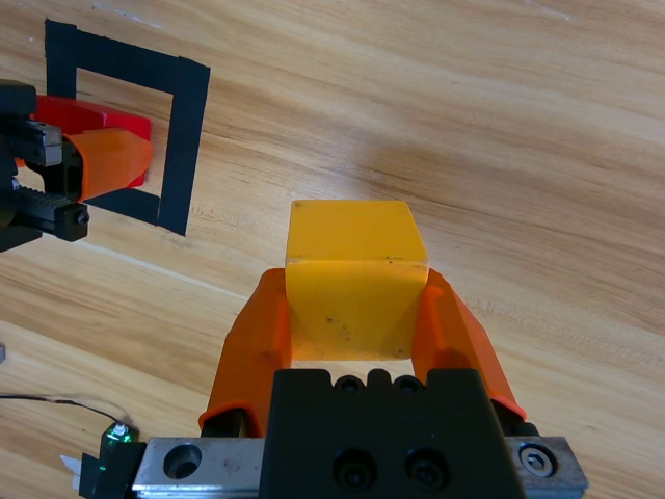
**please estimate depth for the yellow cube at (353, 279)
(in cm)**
12cm

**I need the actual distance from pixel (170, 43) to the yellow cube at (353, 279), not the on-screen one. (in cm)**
19cm

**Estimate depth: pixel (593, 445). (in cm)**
26cm

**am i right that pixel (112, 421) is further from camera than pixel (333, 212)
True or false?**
True

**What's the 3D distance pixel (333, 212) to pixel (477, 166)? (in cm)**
11cm

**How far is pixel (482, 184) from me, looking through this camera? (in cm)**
22cm

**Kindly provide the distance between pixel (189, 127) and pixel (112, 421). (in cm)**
25cm

